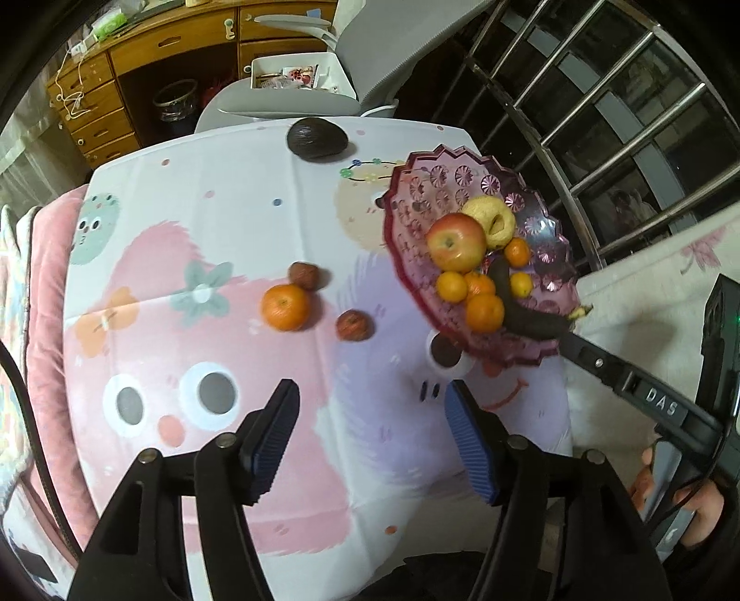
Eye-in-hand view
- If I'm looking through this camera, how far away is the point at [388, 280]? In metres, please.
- 0.314 metres.
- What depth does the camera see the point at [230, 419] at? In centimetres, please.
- 24.0 centimetres.
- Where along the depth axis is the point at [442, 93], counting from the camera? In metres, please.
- 0.623 metres.
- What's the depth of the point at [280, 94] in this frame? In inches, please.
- 13.0 inches.
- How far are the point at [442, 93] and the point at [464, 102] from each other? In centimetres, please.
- 11.8 centimetres.
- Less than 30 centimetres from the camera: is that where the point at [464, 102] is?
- No.
